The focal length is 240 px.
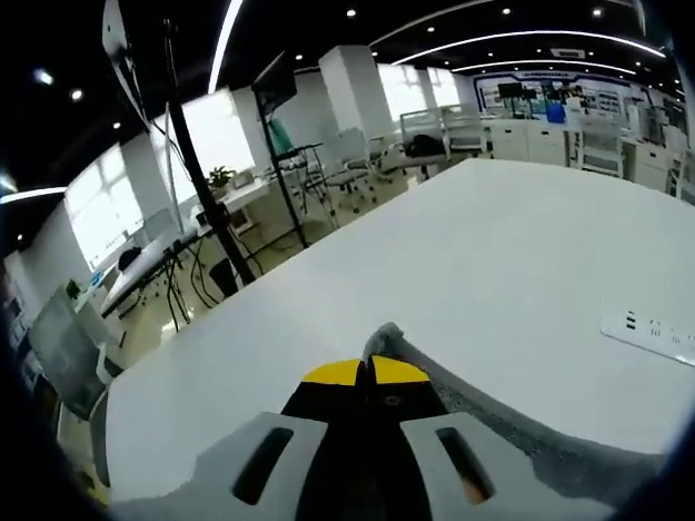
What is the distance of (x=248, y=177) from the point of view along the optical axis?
2440 millimetres

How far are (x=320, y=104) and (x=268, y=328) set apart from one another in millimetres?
4954

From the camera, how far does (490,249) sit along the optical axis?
0.881 feet

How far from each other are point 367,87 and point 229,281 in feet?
12.559

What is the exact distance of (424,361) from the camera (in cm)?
17.1

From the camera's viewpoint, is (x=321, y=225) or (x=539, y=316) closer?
(x=539, y=316)

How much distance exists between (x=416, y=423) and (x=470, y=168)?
0.706m

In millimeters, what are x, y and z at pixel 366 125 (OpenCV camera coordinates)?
(301, -2305, 3561)

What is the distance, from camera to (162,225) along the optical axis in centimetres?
245.8

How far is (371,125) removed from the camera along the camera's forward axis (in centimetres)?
362.9

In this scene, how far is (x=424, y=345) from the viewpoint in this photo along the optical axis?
19.2cm

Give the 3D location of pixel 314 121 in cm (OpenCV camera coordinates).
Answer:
(-68.7, -271.5, 405.6)

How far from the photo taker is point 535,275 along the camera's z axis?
0.669 ft

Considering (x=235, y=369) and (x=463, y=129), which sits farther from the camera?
(x=463, y=129)

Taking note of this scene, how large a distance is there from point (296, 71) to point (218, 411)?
5.319 meters

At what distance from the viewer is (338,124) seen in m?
3.897
